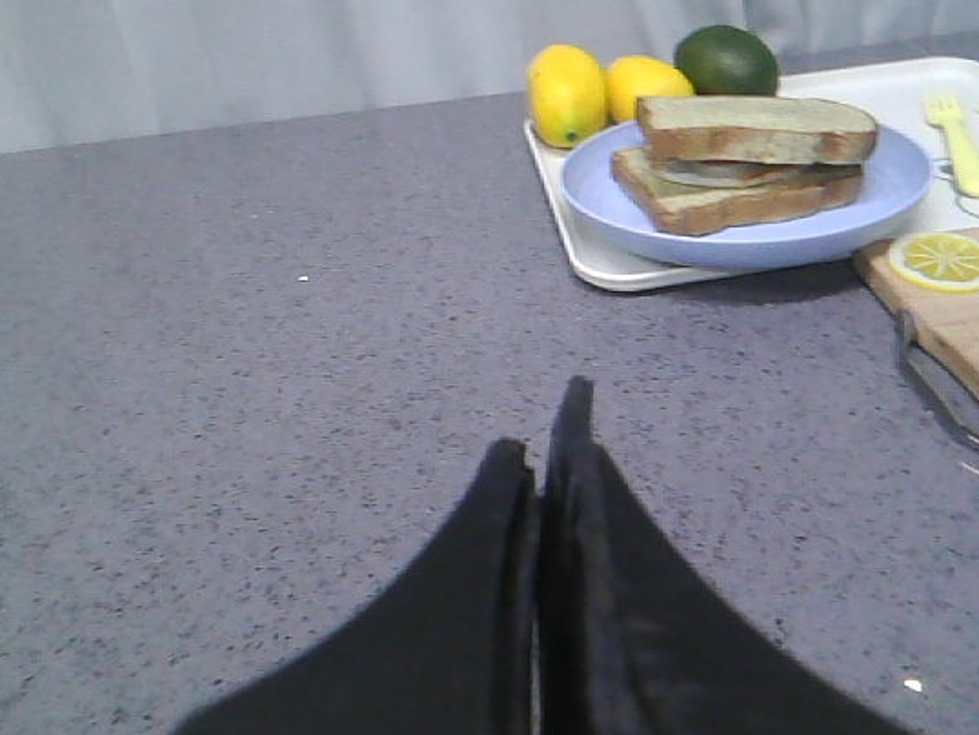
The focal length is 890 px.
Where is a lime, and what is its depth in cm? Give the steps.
Position in the image: (726, 60)
Edges: (674, 60), (776, 60)
Span in the image = 776 - 674 = 102 px
Actual span: about 7.6 cm
Distance = focal length * actual span / span in the image = 890 * 7.6 / 102 = 66.3 cm
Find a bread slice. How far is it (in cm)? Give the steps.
Position in the image: (677, 208)
Edges: (622, 188), (838, 206)
Span in the image = sqrt((838 - 622)^2 + (206 - 188)^2) = 217 px
Actual span: about 13.4 cm
Distance = focal length * actual span / span in the image = 890 * 13.4 / 217 = 55.0 cm
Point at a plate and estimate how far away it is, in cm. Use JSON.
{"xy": [896, 171], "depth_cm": 55.2}
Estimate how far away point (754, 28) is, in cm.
81.0
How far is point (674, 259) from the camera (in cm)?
48.9
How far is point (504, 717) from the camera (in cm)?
6.2
